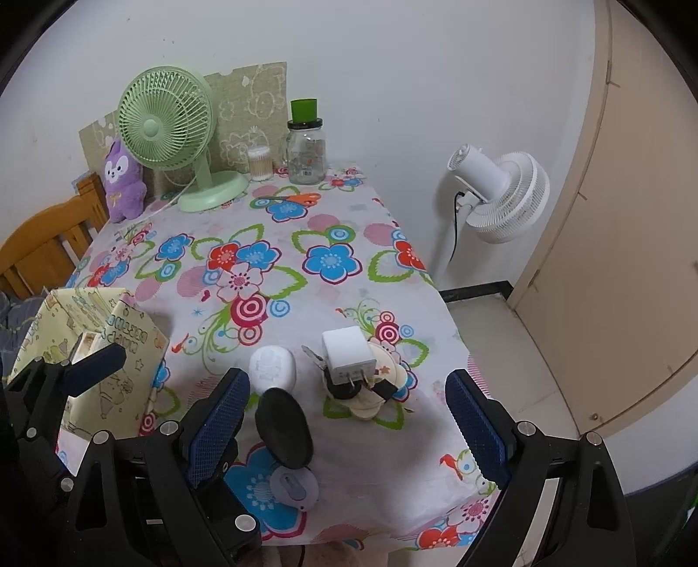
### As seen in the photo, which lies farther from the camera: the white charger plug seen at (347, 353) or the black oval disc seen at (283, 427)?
the white charger plug

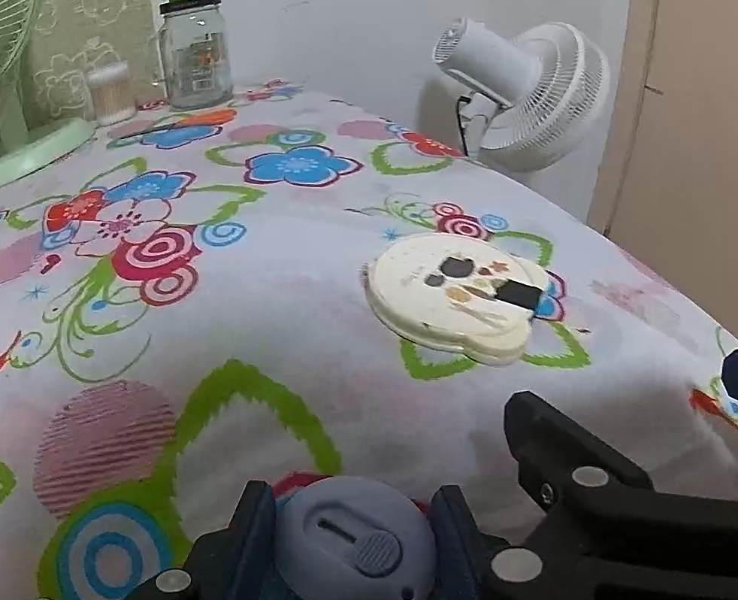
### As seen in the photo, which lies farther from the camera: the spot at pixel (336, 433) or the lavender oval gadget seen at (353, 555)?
the spot at pixel (336, 433)

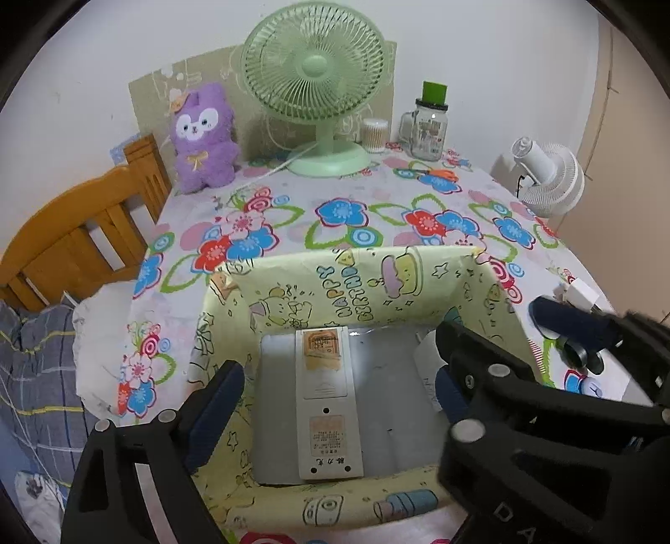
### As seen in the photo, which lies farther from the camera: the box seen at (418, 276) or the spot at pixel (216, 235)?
the spot at pixel (216, 235)

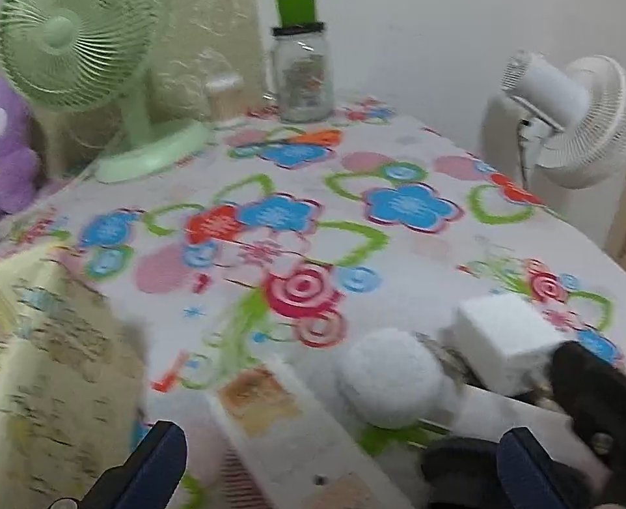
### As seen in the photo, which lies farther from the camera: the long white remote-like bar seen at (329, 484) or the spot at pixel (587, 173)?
the spot at pixel (587, 173)

